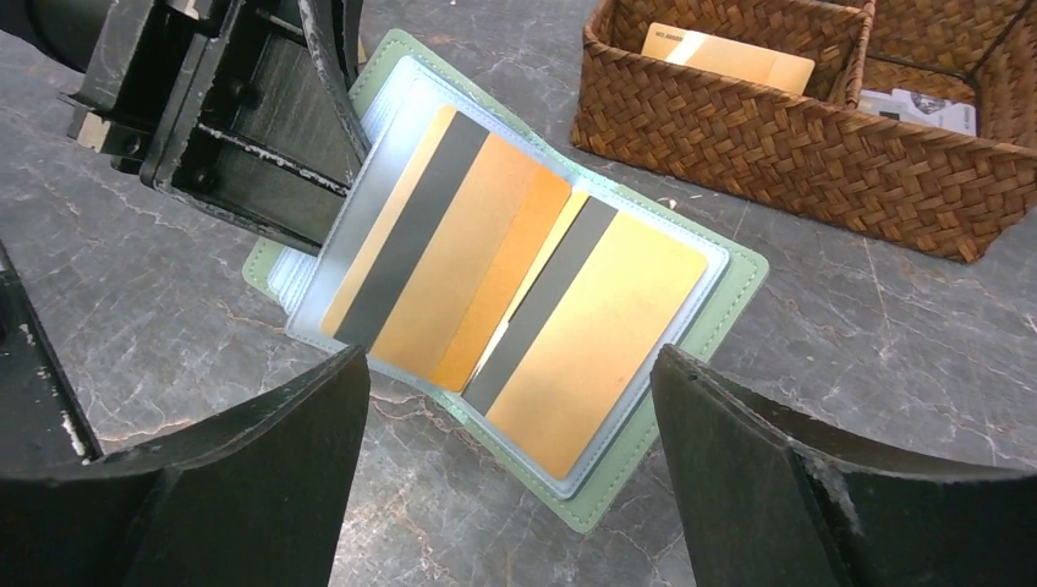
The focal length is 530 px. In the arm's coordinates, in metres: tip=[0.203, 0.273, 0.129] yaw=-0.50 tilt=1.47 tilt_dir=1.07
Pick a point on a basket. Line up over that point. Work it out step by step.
Basket: at (927, 188)
Spot straight below the gripper: (512, 403)
Error right in the image ≈ 0.221 m
Error up in the image ≈ 0.133 m
Image right, in the arm's axes = (cos(yaw), sin(yaw)) = (cos(-0.50), sin(-0.50)) = (0.878, -0.479)
Image up, in the arm's axes = (-sin(yaw), cos(yaw)) = (0.479, 0.878)
Move = error right × image right + error up × image up = 0.221 × (0.878, -0.479) + 0.133 × (0.479, 0.878) = (0.258, 0.011) m
New position = tip + move = (0.203, 0.273) + (0.258, 0.011) = (0.461, 0.284) m
Length of the move = √(0.258² + 0.011²) = 0.258 m
Already lined up (within 0.02 m)? 0.258 ≥ 0.02, so no
